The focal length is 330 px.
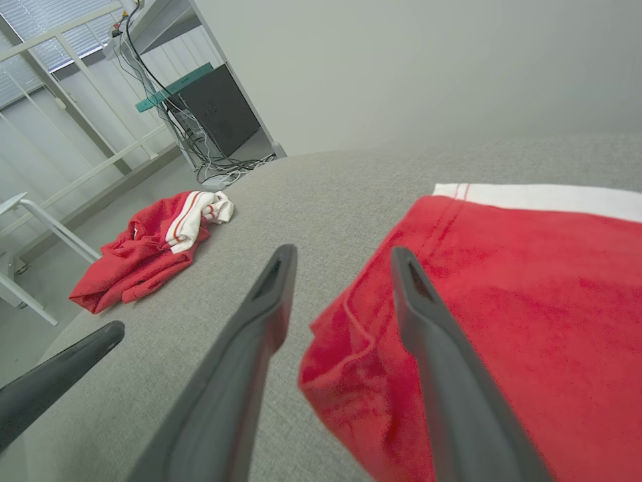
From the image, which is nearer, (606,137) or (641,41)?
(606,137)

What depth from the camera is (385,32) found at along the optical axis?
0.595 m

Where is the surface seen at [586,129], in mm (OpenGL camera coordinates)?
(421, 177, -474)

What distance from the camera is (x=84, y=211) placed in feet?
8.985

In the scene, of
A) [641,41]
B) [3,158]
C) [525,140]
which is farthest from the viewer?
[3,158]

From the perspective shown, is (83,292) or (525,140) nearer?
(525,140)

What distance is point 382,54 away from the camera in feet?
2.069

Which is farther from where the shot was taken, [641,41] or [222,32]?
[222,32]

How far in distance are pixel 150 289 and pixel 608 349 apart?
387 millimetres

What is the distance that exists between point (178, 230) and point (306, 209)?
0.479 ft

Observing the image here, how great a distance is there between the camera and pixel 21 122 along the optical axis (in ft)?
7.626

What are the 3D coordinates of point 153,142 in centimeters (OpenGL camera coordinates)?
(-144.6, 85.2, -292.8)

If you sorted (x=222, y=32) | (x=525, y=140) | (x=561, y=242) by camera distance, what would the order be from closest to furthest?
(x=561, y=242)
(x=525, y=140)
(x=222, y=32)

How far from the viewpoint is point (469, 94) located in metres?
0.566

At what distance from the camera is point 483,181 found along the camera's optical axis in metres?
0.267

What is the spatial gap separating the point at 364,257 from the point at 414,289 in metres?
0.165

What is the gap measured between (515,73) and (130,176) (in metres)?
3.001

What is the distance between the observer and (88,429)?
265 millimetres

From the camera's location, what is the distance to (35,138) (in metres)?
2.430

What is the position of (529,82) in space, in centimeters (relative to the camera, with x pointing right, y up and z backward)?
(33.4, 25.4, -48.8)

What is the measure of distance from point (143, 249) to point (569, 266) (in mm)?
385

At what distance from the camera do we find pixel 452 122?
0.627 m

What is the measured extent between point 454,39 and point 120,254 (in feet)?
1.928
